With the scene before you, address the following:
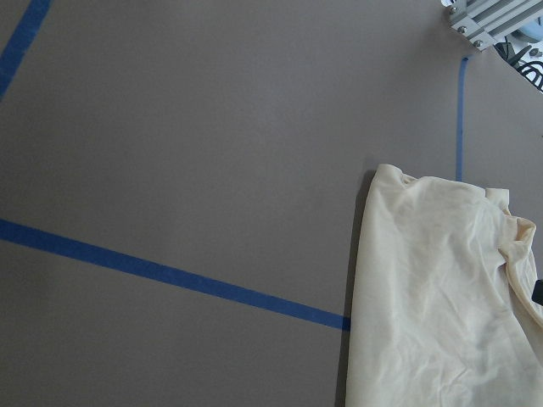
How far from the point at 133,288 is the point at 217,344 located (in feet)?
0.20

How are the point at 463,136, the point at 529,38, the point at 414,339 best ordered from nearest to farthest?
the point at 414,339
the point at 463,136
the point at 529,38

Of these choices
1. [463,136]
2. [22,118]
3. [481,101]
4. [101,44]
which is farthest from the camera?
[481,101]

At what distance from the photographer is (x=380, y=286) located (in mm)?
313

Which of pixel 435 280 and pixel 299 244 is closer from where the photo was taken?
pixel 299 244

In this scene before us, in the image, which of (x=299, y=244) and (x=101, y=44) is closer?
(x=101, y=44)

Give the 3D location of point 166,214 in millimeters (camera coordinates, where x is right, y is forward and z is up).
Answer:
(-65, 246, -5)

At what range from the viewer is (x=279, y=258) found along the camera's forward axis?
28.2 cm

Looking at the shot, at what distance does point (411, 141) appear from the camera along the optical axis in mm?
395

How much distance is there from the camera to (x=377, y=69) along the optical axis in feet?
1.28

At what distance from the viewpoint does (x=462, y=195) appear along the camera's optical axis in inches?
14.50

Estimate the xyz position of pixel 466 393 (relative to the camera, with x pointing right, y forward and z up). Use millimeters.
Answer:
(168, 340, -163)

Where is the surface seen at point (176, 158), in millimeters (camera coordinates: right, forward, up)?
(-62, 257, 31)

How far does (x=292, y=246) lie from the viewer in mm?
290

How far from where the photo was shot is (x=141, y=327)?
22.4 cm

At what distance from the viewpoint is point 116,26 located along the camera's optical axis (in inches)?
10.06

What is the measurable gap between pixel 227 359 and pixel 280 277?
0.214 ft

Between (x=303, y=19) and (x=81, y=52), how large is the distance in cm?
19.4

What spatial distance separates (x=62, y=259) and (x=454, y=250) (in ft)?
1.04

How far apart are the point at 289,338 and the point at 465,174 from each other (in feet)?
0.94

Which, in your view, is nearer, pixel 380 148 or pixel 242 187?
pixel 242 187

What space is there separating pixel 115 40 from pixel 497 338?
0.42 meters

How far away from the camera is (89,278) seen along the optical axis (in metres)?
0.21
